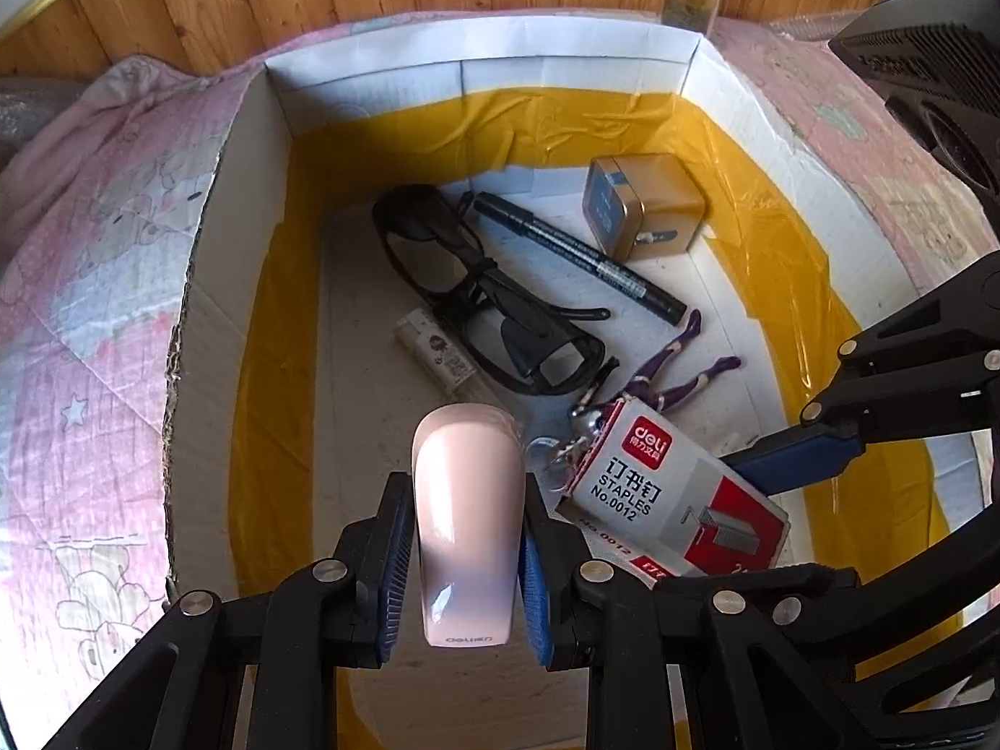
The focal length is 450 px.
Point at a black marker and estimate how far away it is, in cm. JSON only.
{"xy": [580, 253], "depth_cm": 22.8}
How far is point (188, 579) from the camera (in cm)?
7.5
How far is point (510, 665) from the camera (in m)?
0.162
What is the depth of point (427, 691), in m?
0.158
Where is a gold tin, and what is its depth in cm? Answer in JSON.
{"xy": [645, 207], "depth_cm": 19.9}
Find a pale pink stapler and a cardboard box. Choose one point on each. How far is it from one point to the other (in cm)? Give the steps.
Pale pink stapler: pixel (468, 521), depth ≈ 8.8 cm
Cardboard box: pixel (479, 48), depth ≈ 16.5 cm
Difference across the image ≈ 17.8 cm
Depth difference = 16.5 - 8.8 = 7.7 cm
Straight-line distance = sqrt(difference across the image^2 + depth difference^2) = sqrt(17.8^2 + 7.7^2) = 19.4 cm
